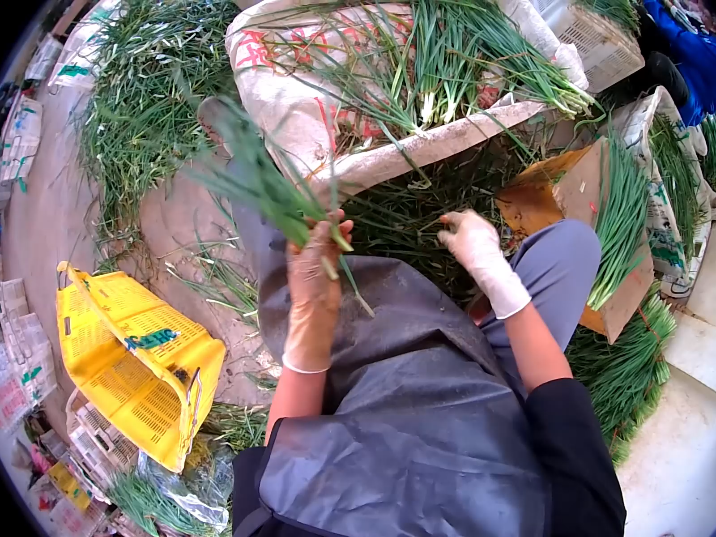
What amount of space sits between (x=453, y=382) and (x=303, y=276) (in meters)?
0.219

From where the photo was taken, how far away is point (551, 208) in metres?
0.507

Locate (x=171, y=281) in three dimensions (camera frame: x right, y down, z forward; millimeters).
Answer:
(-693, 46, 844)

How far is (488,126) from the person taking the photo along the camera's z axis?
0.394 meters

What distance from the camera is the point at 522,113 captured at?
383mm

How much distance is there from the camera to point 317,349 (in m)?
0.346

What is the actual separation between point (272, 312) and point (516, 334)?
1.274 feet

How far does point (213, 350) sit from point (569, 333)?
0.941m

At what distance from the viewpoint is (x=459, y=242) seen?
383mm

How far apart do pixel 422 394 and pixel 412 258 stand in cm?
38.2

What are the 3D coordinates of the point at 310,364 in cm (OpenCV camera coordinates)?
(-6.4, 12.7, 34.9)

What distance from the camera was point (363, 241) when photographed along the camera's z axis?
1.881ft

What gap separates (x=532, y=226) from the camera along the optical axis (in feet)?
2.099

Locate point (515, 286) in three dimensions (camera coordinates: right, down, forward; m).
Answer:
(0.214, 0.024, 0.329)

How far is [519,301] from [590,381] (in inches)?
29.32

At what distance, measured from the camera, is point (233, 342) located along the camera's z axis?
87.6 centimetres

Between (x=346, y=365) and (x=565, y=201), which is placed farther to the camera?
(x=565, y=201)

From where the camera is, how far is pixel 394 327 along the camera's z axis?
0.398m

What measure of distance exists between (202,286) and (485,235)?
87.1 cm

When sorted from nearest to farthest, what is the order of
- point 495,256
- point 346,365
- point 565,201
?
point 495,256 → point 346,365 → point 565,201

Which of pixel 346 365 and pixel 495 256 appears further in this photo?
pixel 346 365

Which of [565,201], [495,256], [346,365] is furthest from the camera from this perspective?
[565,201]
